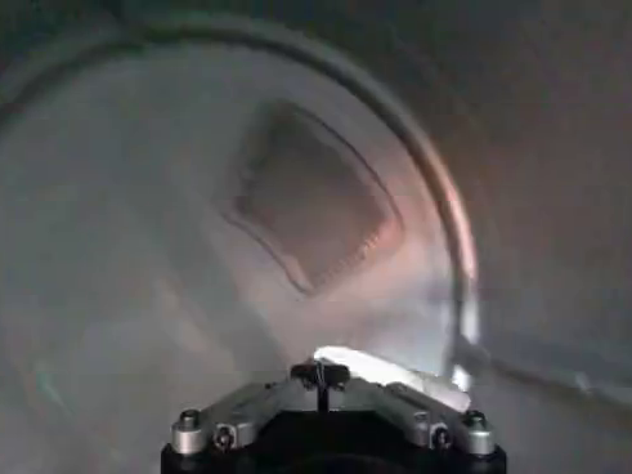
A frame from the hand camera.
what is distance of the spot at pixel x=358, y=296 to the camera Around 54.9 cm.
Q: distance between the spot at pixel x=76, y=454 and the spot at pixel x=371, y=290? About 38.7 cm.
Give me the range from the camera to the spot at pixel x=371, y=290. Roughly 55.4 cm.
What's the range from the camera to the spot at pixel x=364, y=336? I'd say 54.3 cm.
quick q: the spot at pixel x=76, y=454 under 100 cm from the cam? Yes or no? Yes.
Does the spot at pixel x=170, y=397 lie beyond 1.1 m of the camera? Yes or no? No.
